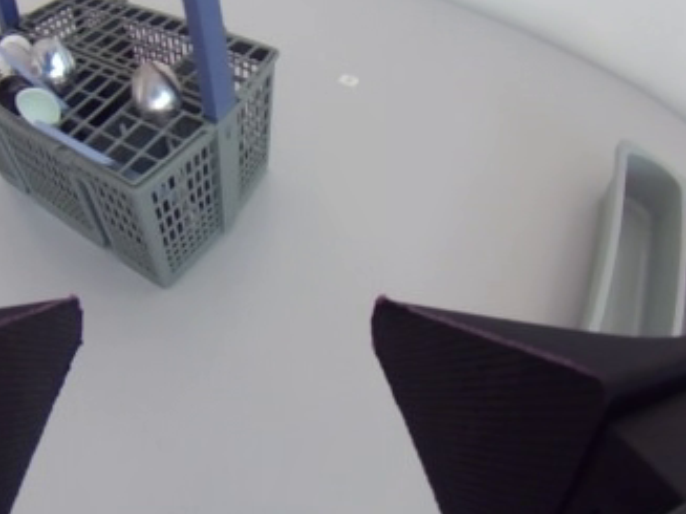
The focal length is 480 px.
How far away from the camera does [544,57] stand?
56.7cm

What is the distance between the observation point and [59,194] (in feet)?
0.94

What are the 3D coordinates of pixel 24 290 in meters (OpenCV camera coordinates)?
(-0.233, 0.033, 0.298)

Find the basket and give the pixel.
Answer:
(189, 179)

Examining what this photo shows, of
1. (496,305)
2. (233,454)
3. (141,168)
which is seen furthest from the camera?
(496,305)

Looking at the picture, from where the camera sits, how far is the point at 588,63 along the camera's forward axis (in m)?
0.58

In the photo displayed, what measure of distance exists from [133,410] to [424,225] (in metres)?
0.26

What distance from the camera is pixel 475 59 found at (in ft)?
1.75

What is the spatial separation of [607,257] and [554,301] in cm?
5.7

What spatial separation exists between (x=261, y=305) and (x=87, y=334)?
12.4 cm

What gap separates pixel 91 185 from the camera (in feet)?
0.80

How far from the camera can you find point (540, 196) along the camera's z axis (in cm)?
42.6

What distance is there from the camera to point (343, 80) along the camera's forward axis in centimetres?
47.2

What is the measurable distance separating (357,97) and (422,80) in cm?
8.5

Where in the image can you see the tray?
(672,244)

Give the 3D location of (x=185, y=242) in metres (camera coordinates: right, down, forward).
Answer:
(-0.104, -0.009, 0.305)

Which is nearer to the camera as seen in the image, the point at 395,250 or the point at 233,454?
the point at 233,454

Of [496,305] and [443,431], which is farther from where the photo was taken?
[496,305]

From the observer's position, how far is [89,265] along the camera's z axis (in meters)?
0.32
